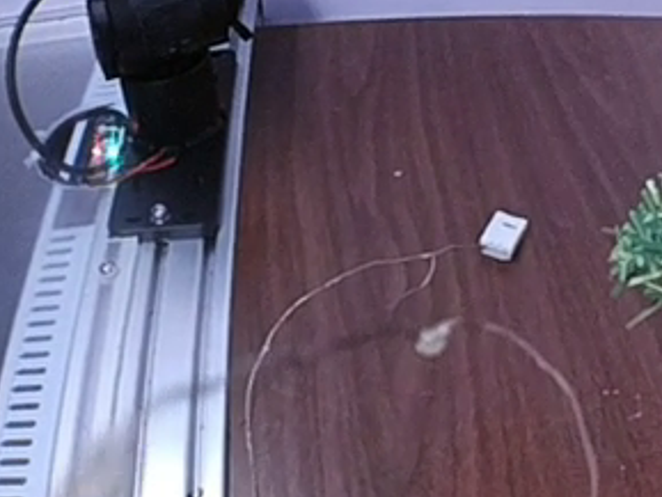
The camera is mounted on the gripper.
Q: What is the depth value of the spot at <459, 211>?
A: Approx. 46.8 centimeters
Q: I want to know how far the spot at <463, 292> is from the spot at <312, 253>.
A: Approx. 9.1 centimeters
Q: Is the spot at <312, 253> nearer than 20 centimeters to the camera or not?
A: No
Q: The spot at <184, 99> and the spot at <495, 397>: distance?
A: Approx. 26.6 centimeters
Q: Can you tell how far the spot at <328, 404> is from the camera?
A: Approx. 37.8 centimeters
Q: Tell which is farther away: the spot at <495, 397> or the spot at <184, 99>.
A: The spot at <184, 99>
Q: Judging from the image, how far is the spot at <459, 211> from the spot at <603, 211>?
A: Approx. 9.1 centimeters
Q: distance camera the spot at <603, 211>
A: Approx. 46.2 centimeters
